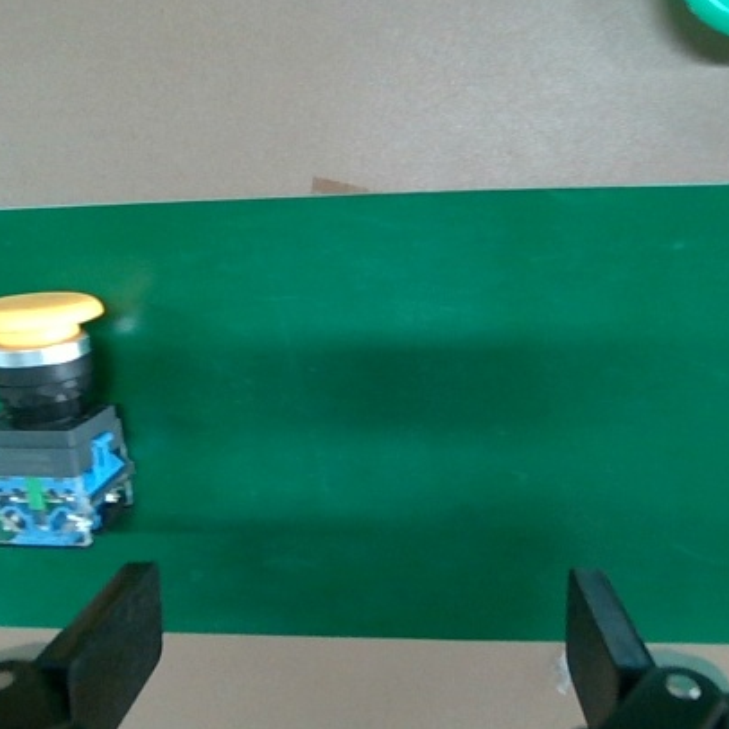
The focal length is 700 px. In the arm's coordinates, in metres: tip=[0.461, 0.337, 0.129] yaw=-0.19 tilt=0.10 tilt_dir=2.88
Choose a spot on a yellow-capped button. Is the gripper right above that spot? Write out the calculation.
Yellow-capped button: pixel (38, 320)
Going straight down, the gripper lands at: (400, 495)
Offset right in the image ≈ -0.104 m
Offset up in the image ≈ 0.060 m
Image right, in the arm's axes = (cos(yaw), sin(yaw)) = (cos(-0.19), sin(-0.19)) = (0.982, -0.189)
Image up, in the arm's axes = (-sin(yaw), cos(yaw)) = (0.189, 0.982)
Move = offset right · image right + offset up · image up = -0.104 · (0.982, -0.189) + 0.060 · (0.189, 0.982) = (-0.091, 0.079) m
Goal = tip + move = (0.461, 0.337) + (-0.091, 0.079) = (0.370, 0.416) m
Distance to move = √((-0.091)² + 0.079²) = 0.121 m
Lined up (within 0.02 m)? 0.121 ≥ 0.02, so no
